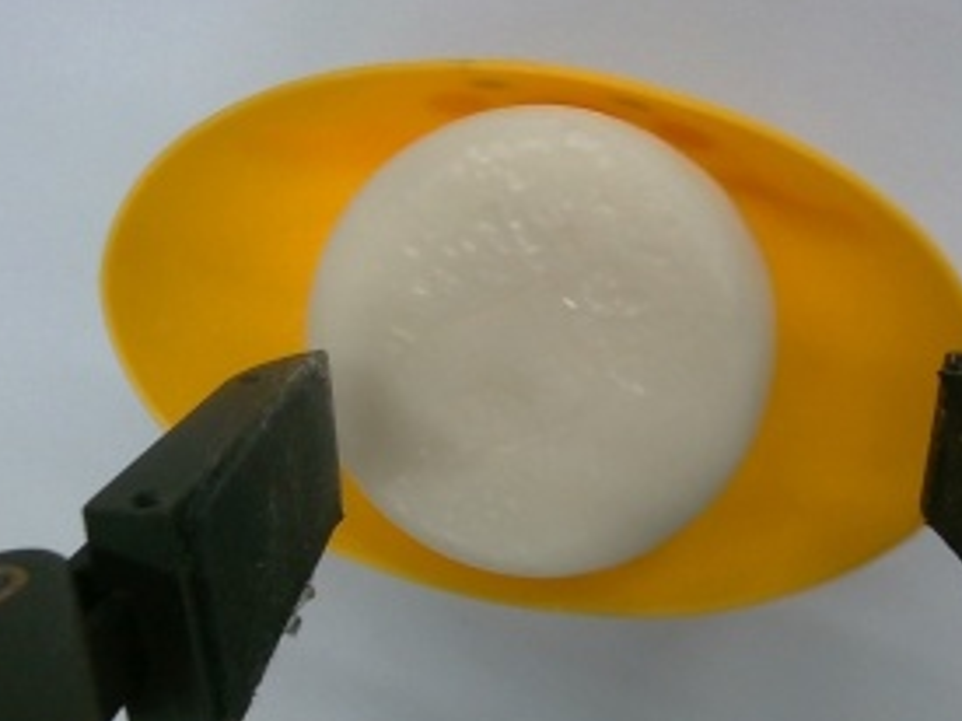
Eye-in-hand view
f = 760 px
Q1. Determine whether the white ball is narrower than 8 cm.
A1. Yes

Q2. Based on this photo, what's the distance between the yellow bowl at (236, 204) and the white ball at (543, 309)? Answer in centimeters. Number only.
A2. 5.5

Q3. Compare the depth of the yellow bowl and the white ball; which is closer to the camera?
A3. white ball

